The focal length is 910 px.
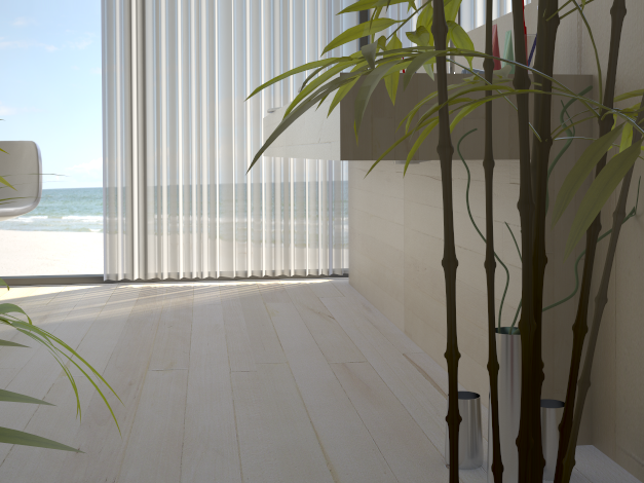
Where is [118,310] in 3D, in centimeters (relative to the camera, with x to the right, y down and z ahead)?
(-79, 27, 360)

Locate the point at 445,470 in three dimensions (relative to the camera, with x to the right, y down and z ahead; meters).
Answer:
(0.24, 0.44, 1.79)

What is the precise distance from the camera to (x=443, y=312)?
259cm

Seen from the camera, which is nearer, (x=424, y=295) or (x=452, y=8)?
(x=452, y=8)

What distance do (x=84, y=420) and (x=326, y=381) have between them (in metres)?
0.65

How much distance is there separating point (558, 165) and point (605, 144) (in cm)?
130

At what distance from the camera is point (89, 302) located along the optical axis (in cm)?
381

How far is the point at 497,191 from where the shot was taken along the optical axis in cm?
208

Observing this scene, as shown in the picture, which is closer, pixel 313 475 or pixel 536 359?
pixel 536 359

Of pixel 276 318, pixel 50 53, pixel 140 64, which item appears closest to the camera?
pixel 276 318

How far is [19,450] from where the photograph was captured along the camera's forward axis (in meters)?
1.94

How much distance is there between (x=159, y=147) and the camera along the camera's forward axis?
418 cm

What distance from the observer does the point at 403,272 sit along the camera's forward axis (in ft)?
10.2

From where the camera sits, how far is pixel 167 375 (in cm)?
256

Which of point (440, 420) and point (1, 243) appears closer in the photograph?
point (440, 420)

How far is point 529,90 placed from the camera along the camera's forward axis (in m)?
0.71

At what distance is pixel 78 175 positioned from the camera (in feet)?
46.8

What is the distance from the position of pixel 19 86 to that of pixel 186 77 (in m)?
10.7

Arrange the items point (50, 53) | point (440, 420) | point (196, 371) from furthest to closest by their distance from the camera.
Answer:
point (50, 53) > point (196, 371) > point (440, 420)

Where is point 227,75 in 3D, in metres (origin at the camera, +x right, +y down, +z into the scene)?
(-0.44, -0.77, 4.21)

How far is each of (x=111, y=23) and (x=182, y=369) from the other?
2088 mm

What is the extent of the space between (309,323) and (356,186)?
90 centimetres

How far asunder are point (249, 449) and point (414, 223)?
1193 mm
